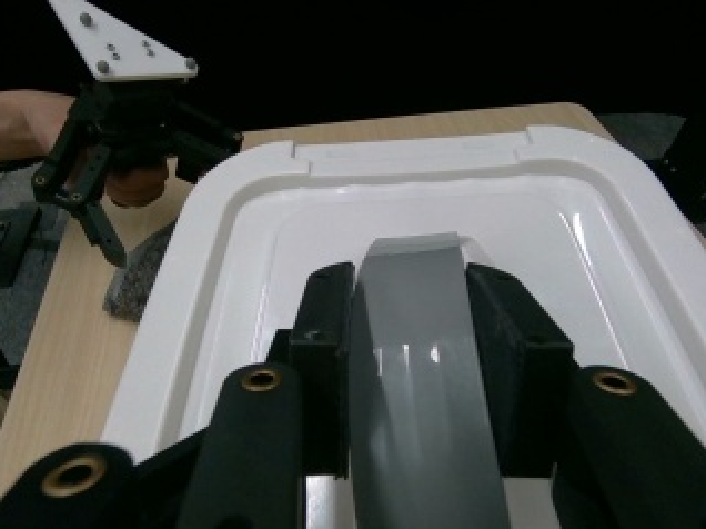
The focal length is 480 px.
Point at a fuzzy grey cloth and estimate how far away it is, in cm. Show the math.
Location: (154, 245)
Opposite edges: (118, 317), (149, 236)
Apparent size = √((149 − 118)² + (317 − 236)²) = 87 px
Actual size ≈ 6.9 cm
Distance = focal length × actual size ÷ apparent size = 480 × 6.9 ÷ 87 = 38.1 cm
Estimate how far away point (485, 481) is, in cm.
7.1
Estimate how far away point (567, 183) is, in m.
0.179
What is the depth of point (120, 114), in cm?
32.3
